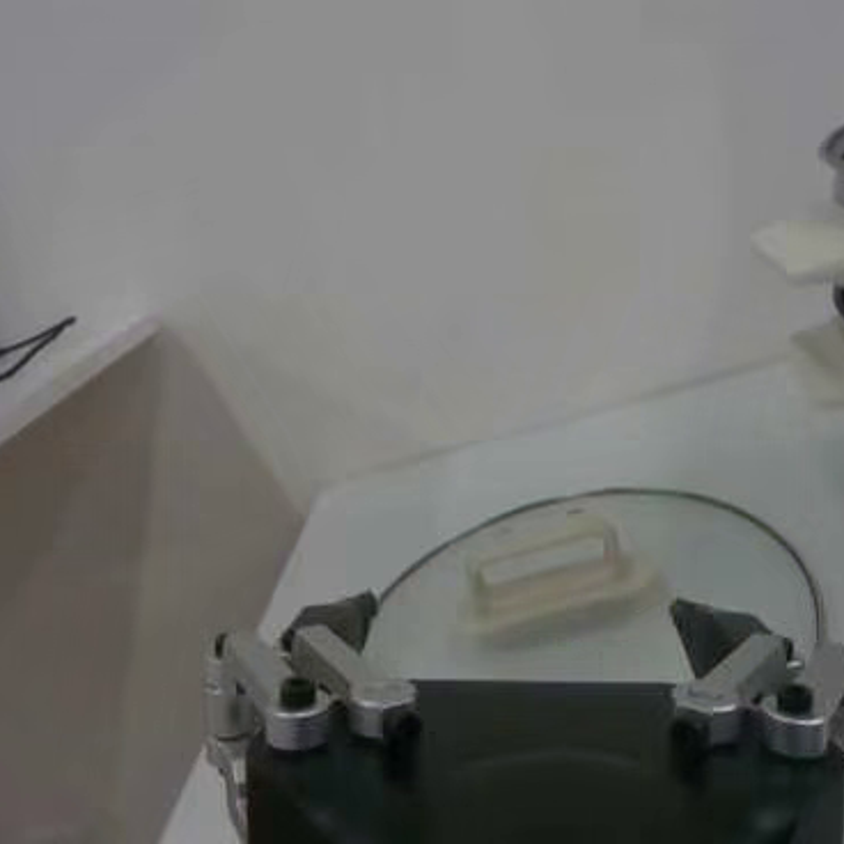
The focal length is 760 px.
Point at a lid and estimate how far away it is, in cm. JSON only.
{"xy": [535, 602], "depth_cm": 40.3}
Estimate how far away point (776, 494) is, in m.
0.49
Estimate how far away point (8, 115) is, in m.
0.59
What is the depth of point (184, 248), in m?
0.63
